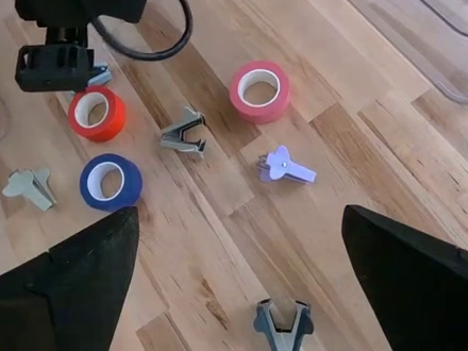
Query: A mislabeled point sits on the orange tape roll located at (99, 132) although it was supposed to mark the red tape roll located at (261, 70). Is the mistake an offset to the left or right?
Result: Left
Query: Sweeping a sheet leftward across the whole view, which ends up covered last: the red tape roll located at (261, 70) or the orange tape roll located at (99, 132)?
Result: The orange tape roll
